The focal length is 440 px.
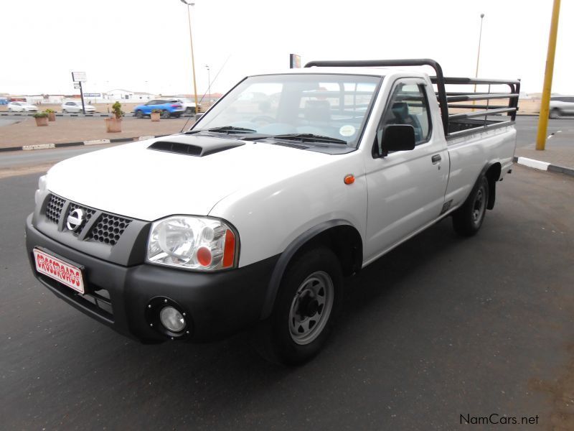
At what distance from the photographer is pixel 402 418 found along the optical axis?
2.30m

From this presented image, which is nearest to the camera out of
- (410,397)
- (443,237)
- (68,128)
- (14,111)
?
(410,397)

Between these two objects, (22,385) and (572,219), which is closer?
(22,385)

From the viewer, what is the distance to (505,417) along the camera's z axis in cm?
233

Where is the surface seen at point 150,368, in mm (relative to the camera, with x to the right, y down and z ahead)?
(-846, 948, 2723)

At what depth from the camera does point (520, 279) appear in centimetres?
404

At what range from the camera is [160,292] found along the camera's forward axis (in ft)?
6.68

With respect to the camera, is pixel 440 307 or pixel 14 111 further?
pixel 14 111

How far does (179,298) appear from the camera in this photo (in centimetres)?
201

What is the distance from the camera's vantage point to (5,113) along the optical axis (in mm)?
47406

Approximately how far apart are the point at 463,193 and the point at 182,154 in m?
3.06

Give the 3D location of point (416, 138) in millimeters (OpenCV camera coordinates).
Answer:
(1074, -639, 3648)

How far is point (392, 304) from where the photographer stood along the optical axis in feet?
11.7

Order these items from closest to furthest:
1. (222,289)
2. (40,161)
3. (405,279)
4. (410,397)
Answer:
(222,289) → (410,397) → (405,279) → (40,161)

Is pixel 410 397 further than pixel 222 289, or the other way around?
pixel 410 397

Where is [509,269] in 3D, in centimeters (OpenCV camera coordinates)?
(217, 52, 428)

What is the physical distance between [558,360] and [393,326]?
1046 millimetres

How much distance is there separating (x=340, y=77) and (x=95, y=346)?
2.63m

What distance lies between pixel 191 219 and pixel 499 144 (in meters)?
4.39

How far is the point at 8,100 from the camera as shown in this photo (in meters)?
64.5

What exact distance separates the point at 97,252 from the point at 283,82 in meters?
2.19

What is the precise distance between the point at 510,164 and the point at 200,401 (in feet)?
16.6

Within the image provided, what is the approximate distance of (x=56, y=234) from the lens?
8.05ft
